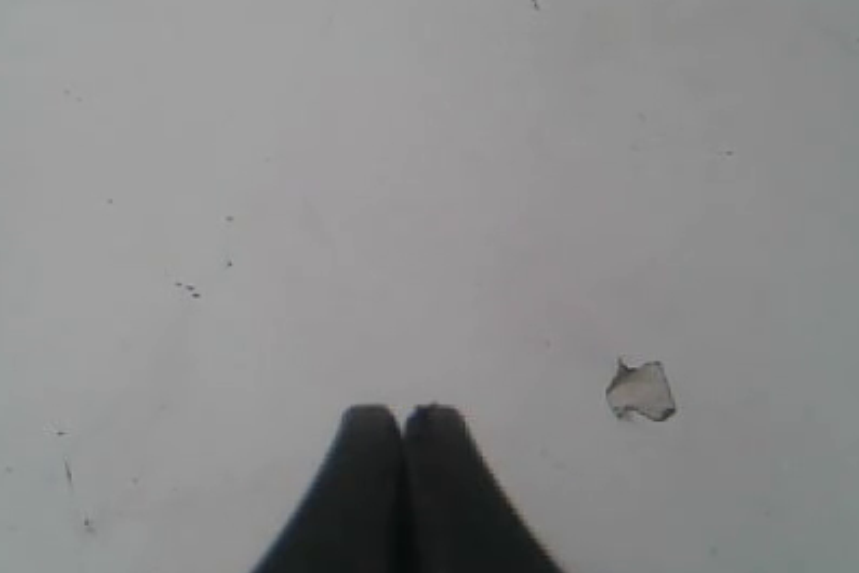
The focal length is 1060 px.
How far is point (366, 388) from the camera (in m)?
0.30
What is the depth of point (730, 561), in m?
0.27
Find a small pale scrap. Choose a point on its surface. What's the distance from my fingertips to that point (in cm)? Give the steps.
Where the fingertips would meet: at (400, 484), depth ≈ 12.0 cm
Small pale scrap: at (643, 390), depth ≈ 30.8 cm
Ahead = object depth − fingertip depth = 30.8 − 12.0 = 18.8 cm
Right of the fingertips ≈ 7.3 cm
Down from the fingertips ≈ 2.3 cm
Distance = √(ahead² + right² + down²) = √(18.8² + 7.3² + 2.3²) = 20.3 cm
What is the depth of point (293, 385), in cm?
29.3
